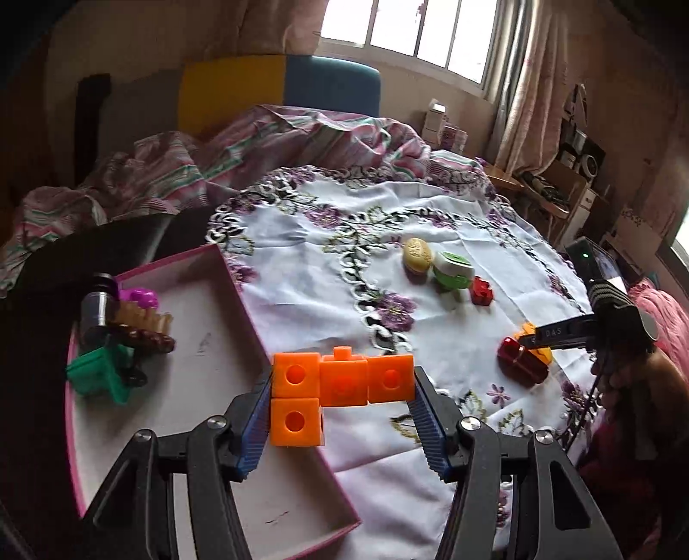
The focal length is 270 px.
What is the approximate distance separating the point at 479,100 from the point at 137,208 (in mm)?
1774

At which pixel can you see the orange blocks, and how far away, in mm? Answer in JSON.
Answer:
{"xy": [340, 386], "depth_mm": 100}

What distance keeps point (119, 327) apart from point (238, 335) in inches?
4.32

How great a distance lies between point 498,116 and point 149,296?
191.1 centimetres

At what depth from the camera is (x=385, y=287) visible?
32.3 cm

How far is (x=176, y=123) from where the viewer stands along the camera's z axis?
625 millimetres

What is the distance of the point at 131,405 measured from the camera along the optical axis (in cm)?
15.8

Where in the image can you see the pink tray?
[236, 304]

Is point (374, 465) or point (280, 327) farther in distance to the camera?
point (280, 327)

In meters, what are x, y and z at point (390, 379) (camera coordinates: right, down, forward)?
(0.019, 0.031, 0.101)

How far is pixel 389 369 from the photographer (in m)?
0.103

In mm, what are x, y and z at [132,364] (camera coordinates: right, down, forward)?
(-175, 52, 165)

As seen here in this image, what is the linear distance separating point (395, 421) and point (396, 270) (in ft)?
0.675

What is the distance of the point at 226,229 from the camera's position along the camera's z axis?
0.356 metres

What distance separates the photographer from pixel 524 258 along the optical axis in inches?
17.79

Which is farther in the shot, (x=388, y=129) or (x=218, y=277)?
(x=388, y=129)

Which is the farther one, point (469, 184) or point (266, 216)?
point (469, 184)

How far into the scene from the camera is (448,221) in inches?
19.32

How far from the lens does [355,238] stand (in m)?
0.385
